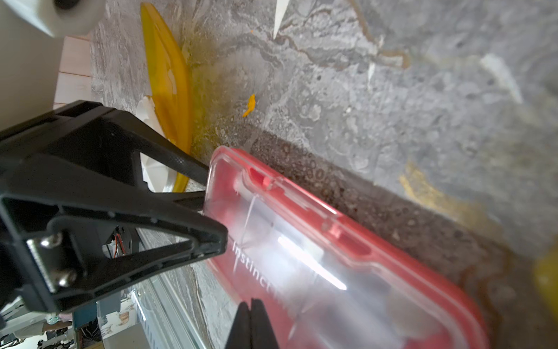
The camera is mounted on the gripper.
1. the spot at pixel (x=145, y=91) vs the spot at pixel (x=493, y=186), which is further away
The spot at pixel (x=145, y=91).
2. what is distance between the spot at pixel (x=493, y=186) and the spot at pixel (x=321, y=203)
4.7 cm.
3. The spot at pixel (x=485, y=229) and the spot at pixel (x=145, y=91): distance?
27.9 cm.
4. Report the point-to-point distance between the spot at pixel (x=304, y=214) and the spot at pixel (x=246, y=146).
5.7 cm.
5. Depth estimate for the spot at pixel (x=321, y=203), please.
9.2 cm.
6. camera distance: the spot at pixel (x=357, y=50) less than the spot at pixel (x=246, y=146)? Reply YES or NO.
YES.
